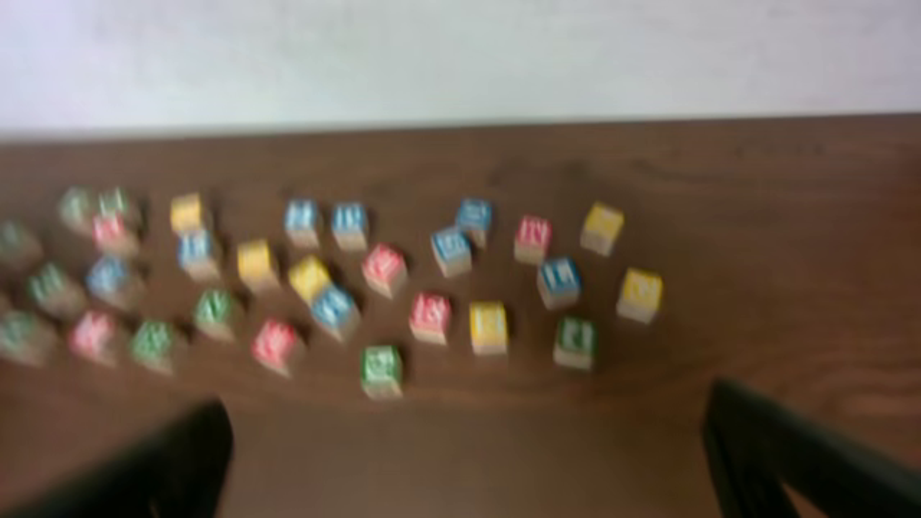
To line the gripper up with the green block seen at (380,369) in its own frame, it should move 6 centimetres to the left and 18 centimetres down.
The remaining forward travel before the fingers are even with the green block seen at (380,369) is 24 centimetres.
